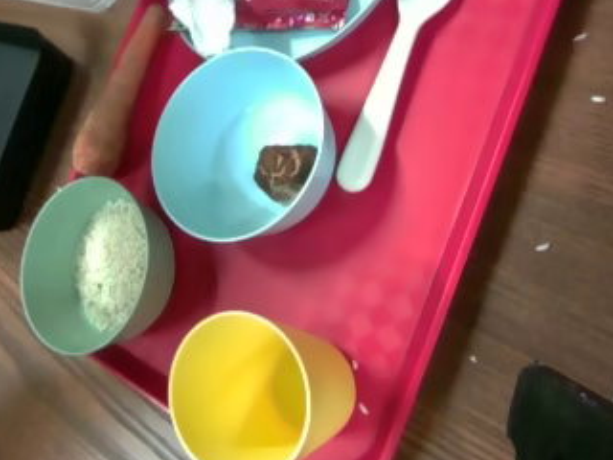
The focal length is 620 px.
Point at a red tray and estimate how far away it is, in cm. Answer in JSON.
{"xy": [357, 273], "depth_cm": 35.5}
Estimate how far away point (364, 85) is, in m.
0.381
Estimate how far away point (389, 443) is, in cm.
31.0
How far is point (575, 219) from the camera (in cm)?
30.2
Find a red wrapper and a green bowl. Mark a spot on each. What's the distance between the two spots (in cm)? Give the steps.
Red wrapper: pixel (284, 2), depth ≈ 40.5 cm
Green bowl: pixel (58, 322), depth ≈ 44.4 cm
Difference in the image plane ≈ 26.9 cm
Depth difference = 44.4 - 40.5 = 3.9 cm
Distance = sqrt(difference in the image plane^2 + depth difference^2) = sqrt(26.9^2 + 3.9^2) = 27.2 cm
